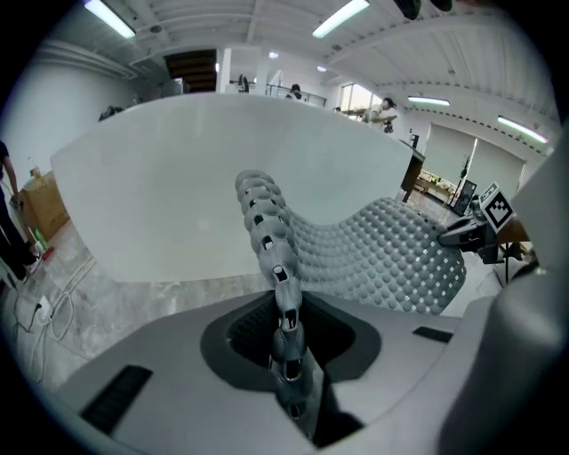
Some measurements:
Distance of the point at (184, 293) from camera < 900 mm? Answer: Yes.
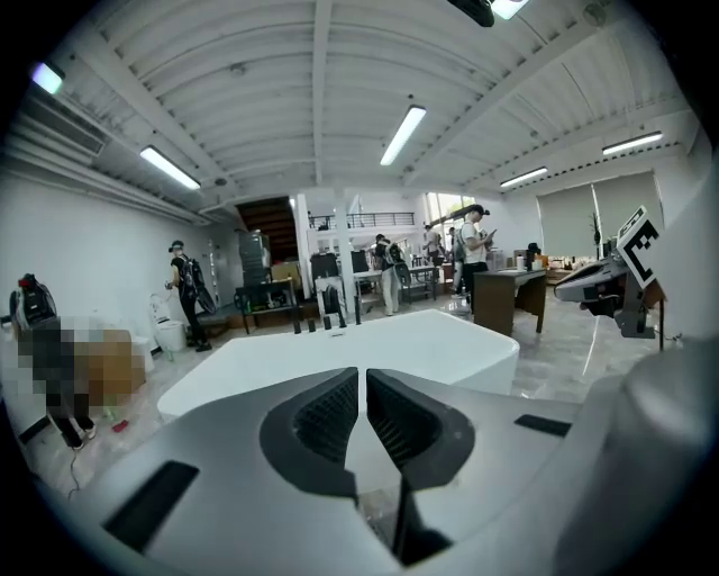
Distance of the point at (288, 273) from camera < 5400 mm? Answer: Yes.
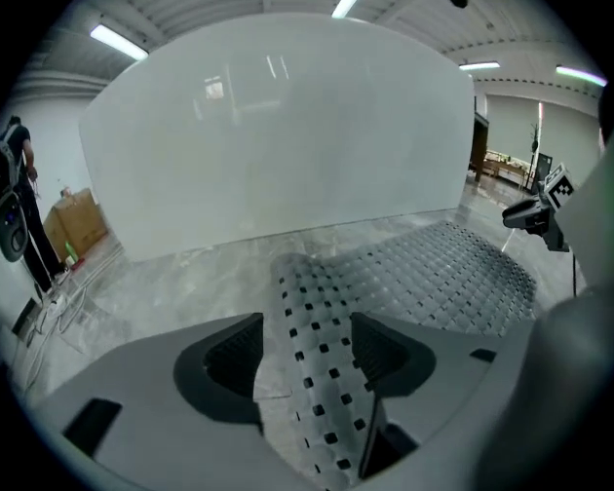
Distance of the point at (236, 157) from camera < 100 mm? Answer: No.
